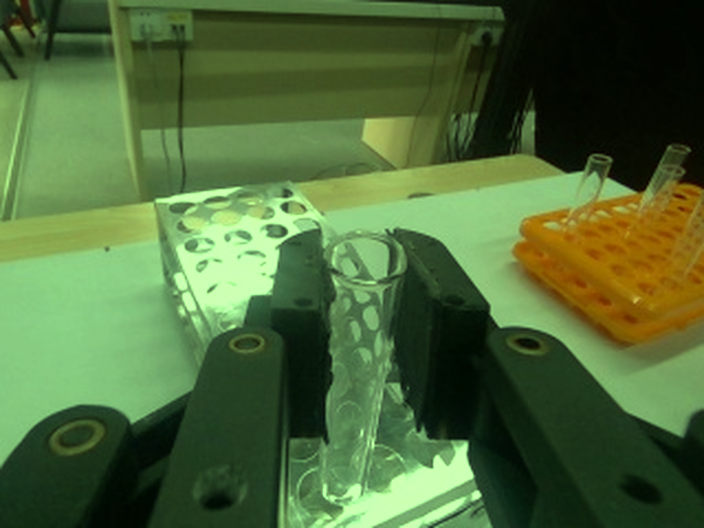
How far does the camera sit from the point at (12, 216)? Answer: 1.53m.
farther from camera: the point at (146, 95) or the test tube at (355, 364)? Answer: The point at (146, 95).
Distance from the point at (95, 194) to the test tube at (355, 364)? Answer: 1.91m.
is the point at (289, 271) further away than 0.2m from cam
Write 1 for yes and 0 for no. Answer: 0
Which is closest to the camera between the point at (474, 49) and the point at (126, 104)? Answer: The point at (126, 104).
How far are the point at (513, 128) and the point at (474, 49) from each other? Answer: 0.38m.
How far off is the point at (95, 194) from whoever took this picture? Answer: 1.72m.
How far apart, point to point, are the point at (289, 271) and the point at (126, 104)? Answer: 1.62m.
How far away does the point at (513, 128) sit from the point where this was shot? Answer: 1.57m.
